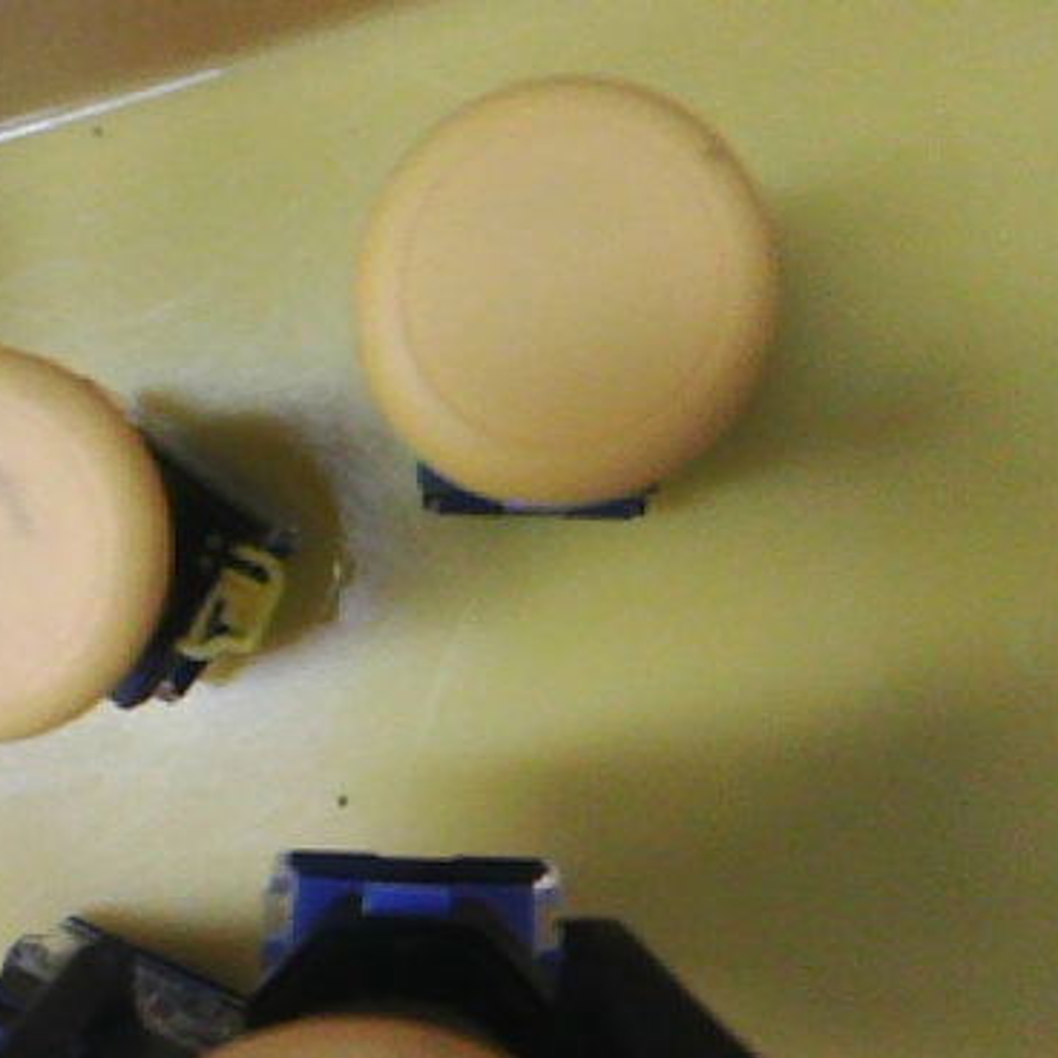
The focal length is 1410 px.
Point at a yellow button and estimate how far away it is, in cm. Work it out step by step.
Position in the image: (567, 257)
Edges: (554, 504), (580, 80)
Apparent span = √((580 - 554)² + (504 - 80)²) = 425 px
Actual span ≈ 3.8 cm
Depth = focal length × actual span / apparent span = 1410 × 3.8 / 425 = 12.6 cm
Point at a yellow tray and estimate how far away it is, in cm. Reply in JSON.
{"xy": [895, 725], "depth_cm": 20.1}
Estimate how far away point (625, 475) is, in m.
0.13
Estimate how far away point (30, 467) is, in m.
0.13
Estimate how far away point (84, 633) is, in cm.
13.5
